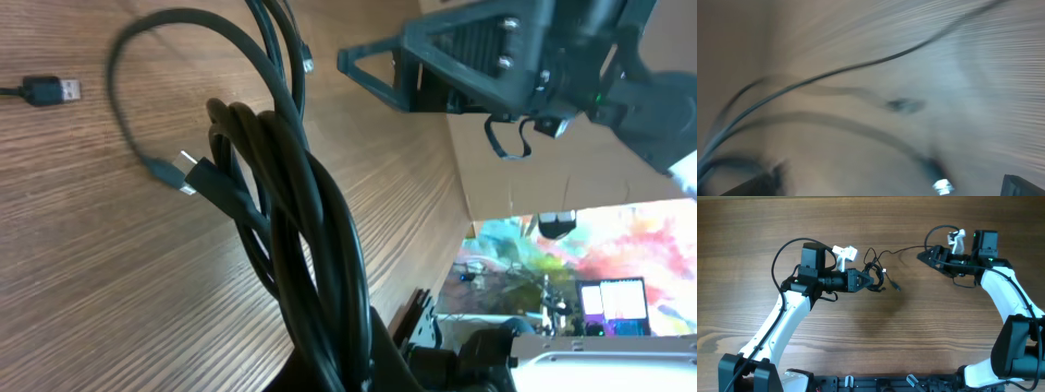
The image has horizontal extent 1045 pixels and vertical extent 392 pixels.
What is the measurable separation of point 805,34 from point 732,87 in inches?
17.13

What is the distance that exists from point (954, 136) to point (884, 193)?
0.14 m

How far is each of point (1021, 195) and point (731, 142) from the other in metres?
0.99

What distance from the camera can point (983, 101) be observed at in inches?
8.12

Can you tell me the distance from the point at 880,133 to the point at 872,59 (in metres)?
0.11

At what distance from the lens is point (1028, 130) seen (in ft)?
0.57

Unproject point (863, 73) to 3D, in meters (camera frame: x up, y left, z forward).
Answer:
(0.037, 0.010, 0.376)

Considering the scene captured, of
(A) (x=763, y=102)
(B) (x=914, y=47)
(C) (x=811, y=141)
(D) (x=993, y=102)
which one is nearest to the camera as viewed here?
(D) (x=993, y=102)

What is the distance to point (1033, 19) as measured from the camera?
0.573 ft

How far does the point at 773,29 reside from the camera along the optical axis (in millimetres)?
896

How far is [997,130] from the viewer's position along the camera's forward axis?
19.5cm

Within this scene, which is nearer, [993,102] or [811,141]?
[993,102]

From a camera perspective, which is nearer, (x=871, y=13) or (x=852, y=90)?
(x=871, y=13)

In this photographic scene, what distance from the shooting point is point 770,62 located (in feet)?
2.96

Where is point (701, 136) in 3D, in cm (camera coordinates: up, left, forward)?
(-13.1, 56.5, 85.2)

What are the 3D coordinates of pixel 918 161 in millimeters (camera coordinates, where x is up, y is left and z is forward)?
(-72, -54, 269)

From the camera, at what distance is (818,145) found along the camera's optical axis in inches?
19.77

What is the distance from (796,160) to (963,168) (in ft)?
1.61

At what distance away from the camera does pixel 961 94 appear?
0.23 meters

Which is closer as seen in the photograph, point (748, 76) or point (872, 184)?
point (872, 184)

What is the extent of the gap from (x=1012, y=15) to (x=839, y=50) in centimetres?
31.4

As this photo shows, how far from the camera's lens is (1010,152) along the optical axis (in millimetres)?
184

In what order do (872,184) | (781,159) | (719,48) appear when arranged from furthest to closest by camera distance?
(719,48)
(781,159)
(872,184)
